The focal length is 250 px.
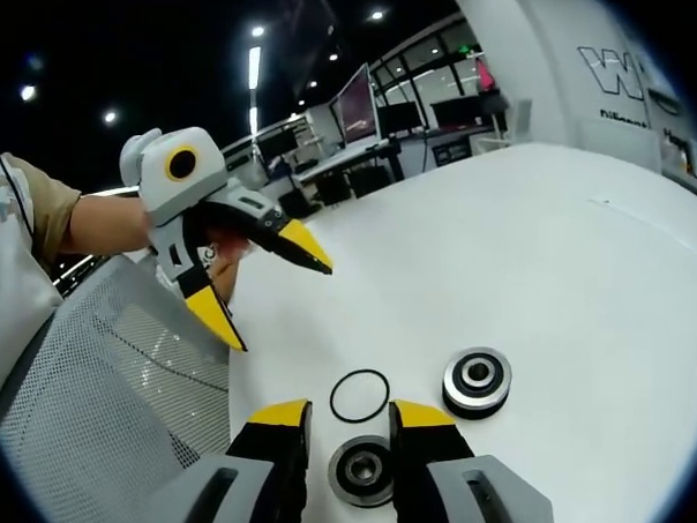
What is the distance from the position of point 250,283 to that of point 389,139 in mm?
512

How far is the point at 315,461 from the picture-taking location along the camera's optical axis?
0.114m

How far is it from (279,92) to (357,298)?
4.320 meters

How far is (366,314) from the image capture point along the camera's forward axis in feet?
0.738

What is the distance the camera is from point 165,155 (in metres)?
0.132

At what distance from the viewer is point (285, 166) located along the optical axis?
10.591ft

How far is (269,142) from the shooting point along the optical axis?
2.742 metres

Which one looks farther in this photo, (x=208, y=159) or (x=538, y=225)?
(x=538, y=225)

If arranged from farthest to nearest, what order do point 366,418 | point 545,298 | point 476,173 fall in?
point 476,173
point 545,298
point 366,418

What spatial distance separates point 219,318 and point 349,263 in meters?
0.211

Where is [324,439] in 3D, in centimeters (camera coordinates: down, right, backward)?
(11.5, -1.6, -12.8)

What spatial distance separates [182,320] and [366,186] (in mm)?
2130

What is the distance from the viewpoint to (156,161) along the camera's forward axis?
0.128m

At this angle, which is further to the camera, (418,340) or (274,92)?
(274,92)

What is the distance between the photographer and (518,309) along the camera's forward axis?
0.161 meters

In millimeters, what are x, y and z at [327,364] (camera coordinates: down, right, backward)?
(84, -18, -187)

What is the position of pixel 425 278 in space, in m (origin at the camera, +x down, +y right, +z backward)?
(0.017, 0.078, -0.241)

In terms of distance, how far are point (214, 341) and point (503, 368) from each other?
0.960 feet

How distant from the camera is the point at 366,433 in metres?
0.124

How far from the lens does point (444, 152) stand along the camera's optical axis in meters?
1.733

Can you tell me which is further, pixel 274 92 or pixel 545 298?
pixel 274 92

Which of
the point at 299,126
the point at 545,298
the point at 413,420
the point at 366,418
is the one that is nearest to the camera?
the point at 413,420

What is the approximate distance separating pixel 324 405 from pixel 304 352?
0.064 meters
